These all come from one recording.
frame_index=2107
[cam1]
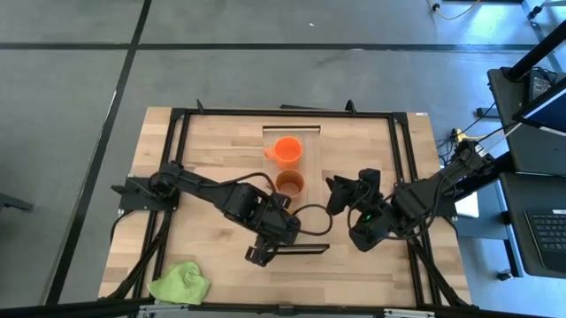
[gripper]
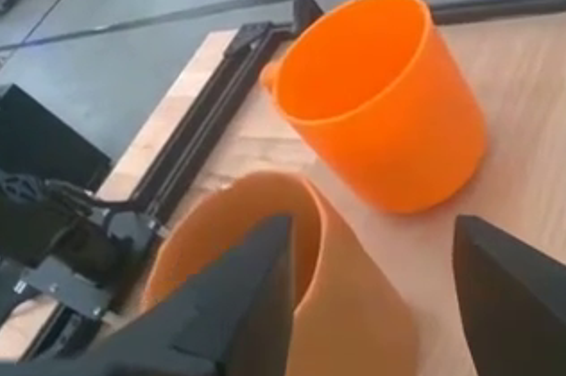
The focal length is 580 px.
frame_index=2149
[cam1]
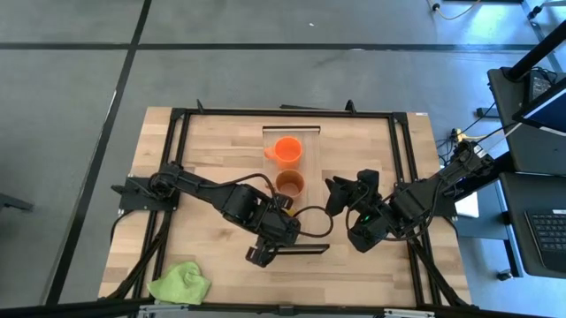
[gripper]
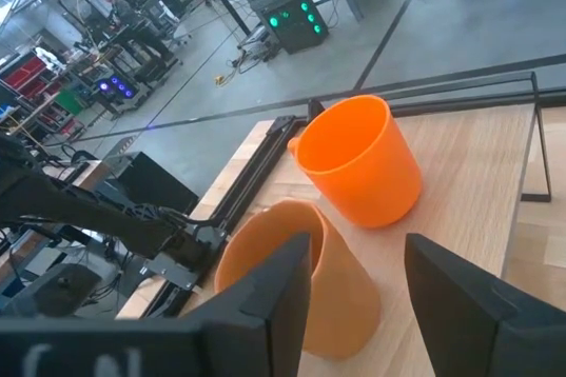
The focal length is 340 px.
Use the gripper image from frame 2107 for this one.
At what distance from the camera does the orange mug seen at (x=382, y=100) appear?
25.6 cm

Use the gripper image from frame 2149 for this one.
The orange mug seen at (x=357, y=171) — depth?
25.7 cm

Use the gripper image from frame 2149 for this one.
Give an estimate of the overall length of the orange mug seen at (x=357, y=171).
11.8 cm

